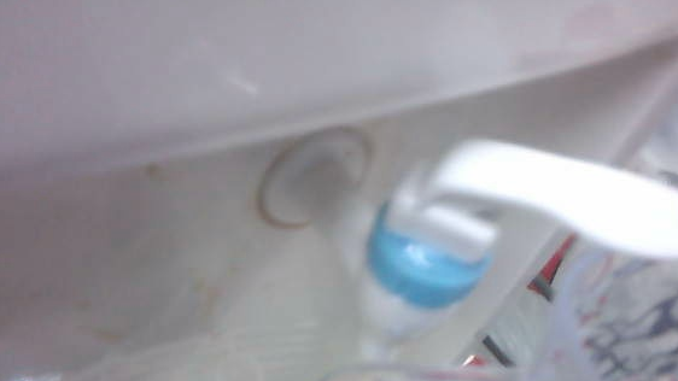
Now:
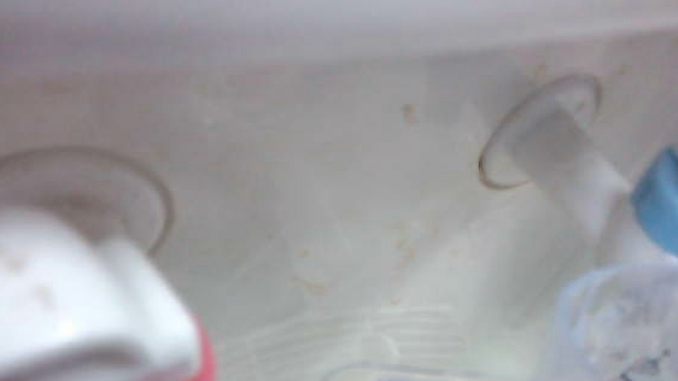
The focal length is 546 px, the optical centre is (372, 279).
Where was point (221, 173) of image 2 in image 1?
out of view
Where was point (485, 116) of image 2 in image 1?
[246, 167]
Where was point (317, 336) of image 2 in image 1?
[135, 378]
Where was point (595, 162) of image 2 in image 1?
[356, 206]
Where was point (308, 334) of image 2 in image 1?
[122, 377]
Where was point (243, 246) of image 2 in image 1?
[2, 308]
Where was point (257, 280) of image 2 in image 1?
[34, 336]
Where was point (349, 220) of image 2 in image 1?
[125, 271]
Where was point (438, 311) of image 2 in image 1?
[273, 337]
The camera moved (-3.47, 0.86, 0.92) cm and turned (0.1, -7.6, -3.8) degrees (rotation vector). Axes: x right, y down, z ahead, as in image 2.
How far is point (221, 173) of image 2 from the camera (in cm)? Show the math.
Match in image 1: out of view, so can't triangulate
Estimated depth ≈ 9.8 cm
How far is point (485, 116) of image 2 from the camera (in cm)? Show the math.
Match in image 1: (246, 167)
Lens distortion: small
Corrected for the turn = (246, 167) rotated by (-0.1, 7.6, 3.8) degrees = (328, 165)
Shift in x = 328 - 485 = -157 px
Pixels from centre = 328 - 372 = -44 px
Depth = (focal length × move right - pixels from centre × move ahead) / shift = (546 × (-3.47) - (-44) × 0.92) / (-157) = (-1894.62 - (-40.48)) / (-157) = -1854.14 / (-157) = 11.8 cm
